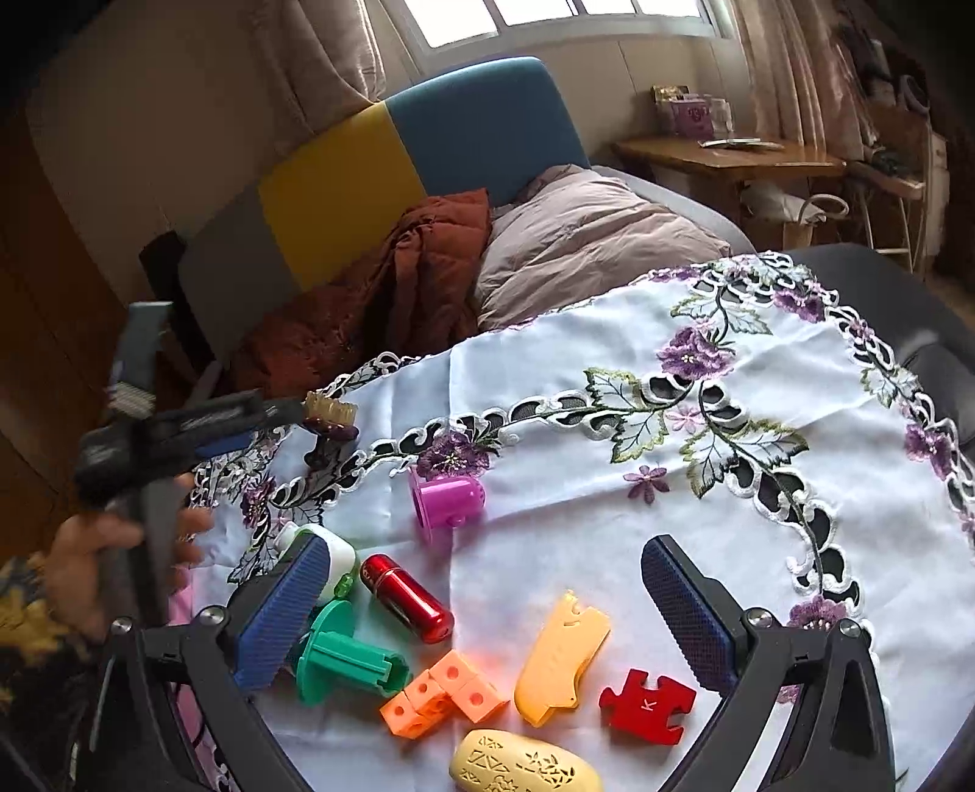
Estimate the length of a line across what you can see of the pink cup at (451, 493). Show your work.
True size ≈ 4.5 cm
Edges: (414, 505), (481, 484)
Size in the image = √((481 − 414)² + (505 − 484)²) = 70 px
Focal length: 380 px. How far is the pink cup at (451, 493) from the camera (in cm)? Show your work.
Distance = focal length × true size ÷ size in the image = 380 × 4.5 ÷ 70 = 24.4 cm
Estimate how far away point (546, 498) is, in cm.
23.6
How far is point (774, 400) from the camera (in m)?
0.211
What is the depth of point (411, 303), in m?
0.546
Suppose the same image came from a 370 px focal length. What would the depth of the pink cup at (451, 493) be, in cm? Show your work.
Distance = focal length × true size ÷ size in the image = 370 × 4.5 ÷ 70 = 23.8 cm
